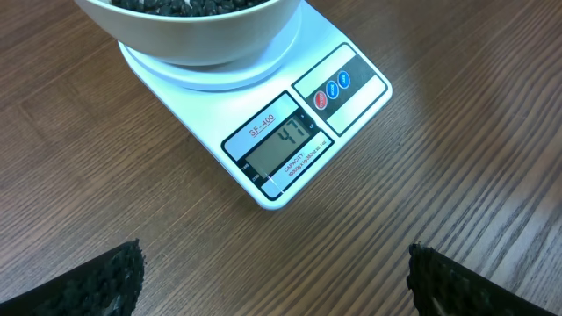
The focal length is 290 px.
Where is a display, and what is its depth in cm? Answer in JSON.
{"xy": [285, 140], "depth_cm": 21.1}
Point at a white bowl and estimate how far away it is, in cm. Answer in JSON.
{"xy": [199, 40], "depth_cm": 14.8}
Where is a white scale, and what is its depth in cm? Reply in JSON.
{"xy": [274, 108], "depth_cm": 21.5}
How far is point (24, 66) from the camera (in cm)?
22.4
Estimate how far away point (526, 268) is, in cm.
22.6
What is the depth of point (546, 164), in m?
0.258
